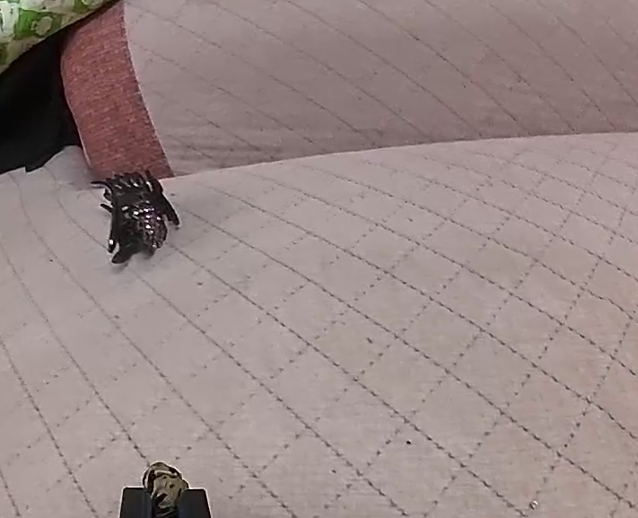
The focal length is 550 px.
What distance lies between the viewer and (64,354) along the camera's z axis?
0.305 meters

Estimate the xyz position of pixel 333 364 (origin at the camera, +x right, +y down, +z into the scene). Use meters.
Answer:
(0.008, 0.052, 0.275)

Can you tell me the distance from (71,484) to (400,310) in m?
0.194

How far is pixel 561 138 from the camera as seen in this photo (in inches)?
17.85

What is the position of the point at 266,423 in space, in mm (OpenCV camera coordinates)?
(-23, 76, 249)

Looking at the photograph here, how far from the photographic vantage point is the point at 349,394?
258 millimetres

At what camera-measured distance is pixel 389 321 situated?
294 mm

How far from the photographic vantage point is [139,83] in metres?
0.475

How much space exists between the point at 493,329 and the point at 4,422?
275 millimetres

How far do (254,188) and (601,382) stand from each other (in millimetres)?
295

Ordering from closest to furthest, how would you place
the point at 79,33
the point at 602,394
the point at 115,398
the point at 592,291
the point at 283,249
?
the point at 602,394
the point at 115,398
the point at 592,291
the point at 283,249
the point at 79,33

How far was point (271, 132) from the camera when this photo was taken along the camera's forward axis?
1.621 feet

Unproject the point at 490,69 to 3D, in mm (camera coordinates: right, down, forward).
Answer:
(160, -169, 458)

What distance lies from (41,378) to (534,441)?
272 mm

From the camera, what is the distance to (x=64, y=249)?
412 mm

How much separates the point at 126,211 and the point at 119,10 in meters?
0.236

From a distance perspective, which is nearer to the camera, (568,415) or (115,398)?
(568,415)

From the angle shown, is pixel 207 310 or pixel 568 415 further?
pixel 207 310

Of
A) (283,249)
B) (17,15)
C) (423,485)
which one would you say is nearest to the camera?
(423,485)

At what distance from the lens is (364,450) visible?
23.3 centimetres

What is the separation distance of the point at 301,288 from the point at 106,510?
0.166 meters

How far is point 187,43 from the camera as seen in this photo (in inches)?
18.14

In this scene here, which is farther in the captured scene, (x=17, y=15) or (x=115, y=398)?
(x=17, y=15)
